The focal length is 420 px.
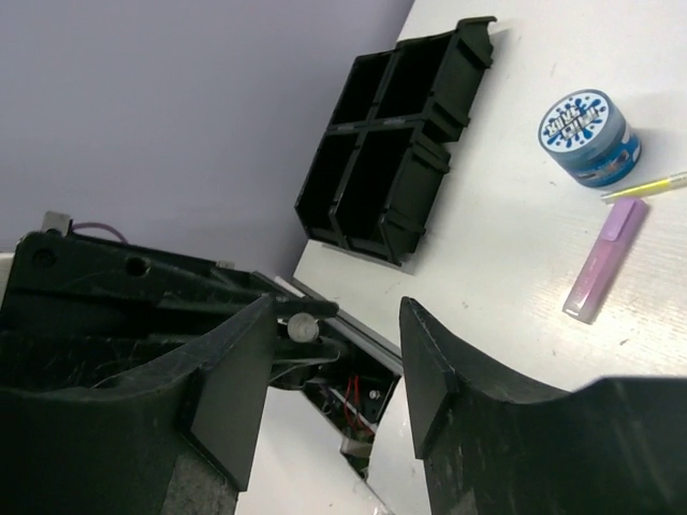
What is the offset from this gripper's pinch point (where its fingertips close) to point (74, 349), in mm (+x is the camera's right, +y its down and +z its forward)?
(-97, 16, 5)

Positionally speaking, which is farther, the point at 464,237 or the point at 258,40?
the point at 258,40

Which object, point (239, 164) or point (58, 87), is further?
point (239, 164)

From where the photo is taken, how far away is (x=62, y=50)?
1.869ft

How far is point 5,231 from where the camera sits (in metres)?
0.584

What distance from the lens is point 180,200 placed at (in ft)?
2.282

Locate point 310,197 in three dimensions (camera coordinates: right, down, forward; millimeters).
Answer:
(-71, -95, 711)

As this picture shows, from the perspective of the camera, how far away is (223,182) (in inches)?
28.61

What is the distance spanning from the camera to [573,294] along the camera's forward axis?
378mm

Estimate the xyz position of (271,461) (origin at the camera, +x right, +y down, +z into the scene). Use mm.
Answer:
(-127, 323, 651)

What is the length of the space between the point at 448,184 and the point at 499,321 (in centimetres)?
20.8

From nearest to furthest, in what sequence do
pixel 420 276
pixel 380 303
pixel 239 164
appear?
pixel 420 276
pixel 380 303
pixel 239 164

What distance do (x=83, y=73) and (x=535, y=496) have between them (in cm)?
72.9

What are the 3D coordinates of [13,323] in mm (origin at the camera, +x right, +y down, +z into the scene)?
(-128, 26, 157)

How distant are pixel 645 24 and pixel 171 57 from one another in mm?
619

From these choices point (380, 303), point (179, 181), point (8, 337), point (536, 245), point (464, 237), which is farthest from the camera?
point (179, 181)

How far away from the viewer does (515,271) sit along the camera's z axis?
17.35 inches

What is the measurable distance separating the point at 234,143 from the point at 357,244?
0.298 m

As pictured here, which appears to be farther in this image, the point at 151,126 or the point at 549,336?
the point at 151,126

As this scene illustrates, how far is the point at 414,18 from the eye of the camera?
0.768 m

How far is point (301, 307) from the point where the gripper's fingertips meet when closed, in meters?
0.016

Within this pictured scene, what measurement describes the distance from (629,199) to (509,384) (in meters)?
0.365

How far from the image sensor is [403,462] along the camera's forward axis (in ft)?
1.517

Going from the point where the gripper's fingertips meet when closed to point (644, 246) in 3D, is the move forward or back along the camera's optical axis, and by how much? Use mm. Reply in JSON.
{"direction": "forward", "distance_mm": 206}

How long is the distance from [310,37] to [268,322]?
0.740 m

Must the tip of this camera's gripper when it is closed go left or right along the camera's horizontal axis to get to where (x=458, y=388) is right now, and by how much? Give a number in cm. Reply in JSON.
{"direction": "right", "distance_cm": 2.5}

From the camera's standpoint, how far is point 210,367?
8.5 centimetres
